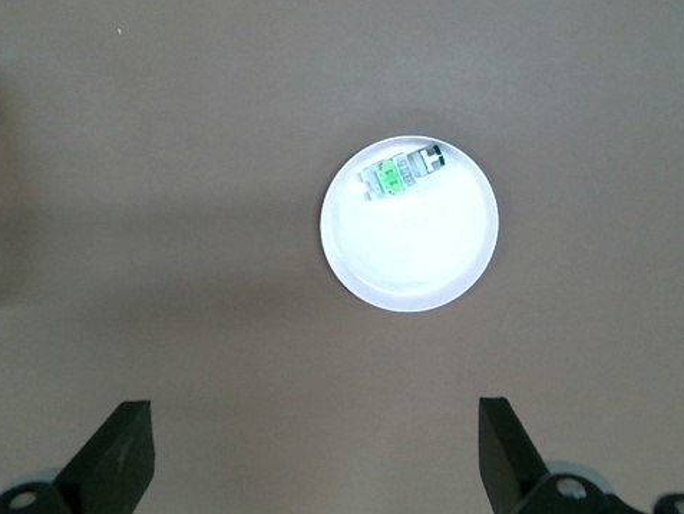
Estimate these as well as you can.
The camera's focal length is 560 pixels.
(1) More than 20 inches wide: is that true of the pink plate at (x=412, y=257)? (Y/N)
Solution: N
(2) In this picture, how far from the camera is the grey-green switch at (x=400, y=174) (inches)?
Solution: Roughly 22 inches from the viewpoint.
